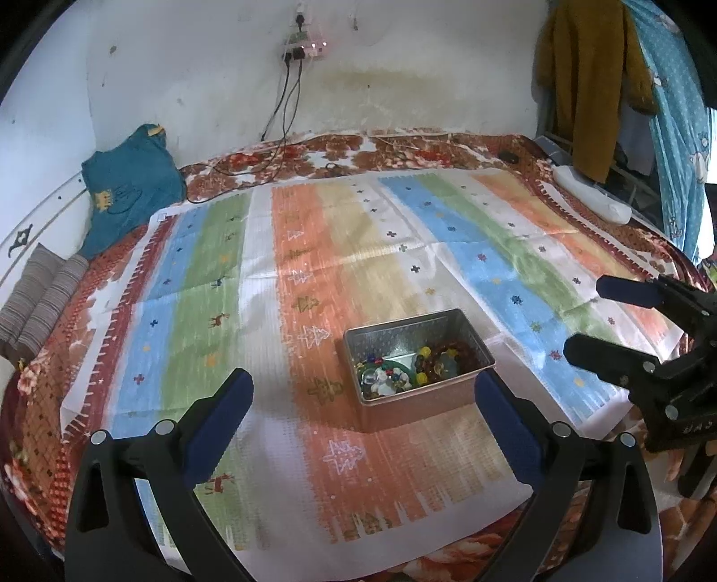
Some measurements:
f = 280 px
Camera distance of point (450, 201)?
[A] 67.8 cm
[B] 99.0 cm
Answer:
A
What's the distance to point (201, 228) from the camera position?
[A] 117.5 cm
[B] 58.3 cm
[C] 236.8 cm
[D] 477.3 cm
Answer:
B
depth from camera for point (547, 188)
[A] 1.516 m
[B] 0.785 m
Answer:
B
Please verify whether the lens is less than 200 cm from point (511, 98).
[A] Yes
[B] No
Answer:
A
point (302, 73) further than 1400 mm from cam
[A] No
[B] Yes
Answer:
A
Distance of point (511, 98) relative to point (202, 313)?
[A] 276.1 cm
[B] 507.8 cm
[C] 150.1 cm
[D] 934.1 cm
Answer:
C
